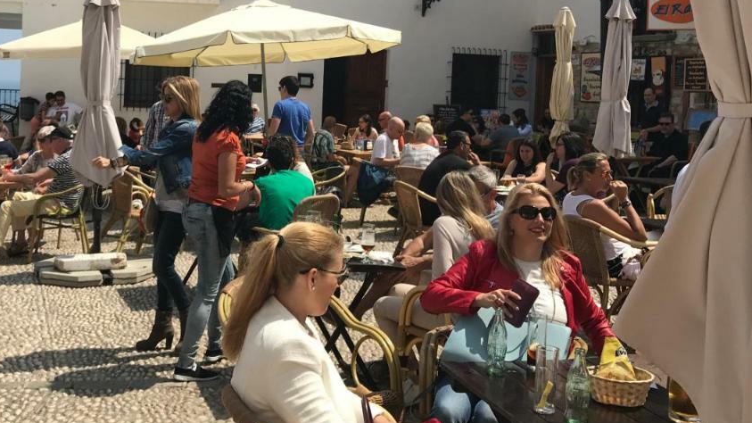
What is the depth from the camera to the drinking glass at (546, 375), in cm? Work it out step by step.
Edges: (547, 346), (543, 414)
Physical span across the line of sight ≈ 23.1 cm
Apparent span = √((547 − 543)² + (414 − 346)²) = 68 px
Focal length ≈ 800 px
Depth = focal length × physical span / apparent span = 800 × 23.1 / 68 = 271.8 cm
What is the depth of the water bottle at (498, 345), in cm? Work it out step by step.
Edges: (497, 309), (496, 374)
Physical span across the line of sight ≈ 24.0 cm
Apparent span = √((497 − 496)² + (374 − 309)²) = 65 px
Depth = focal length × physical span / apparent span = 800 × 24.0 / 65 = 295.4 cm
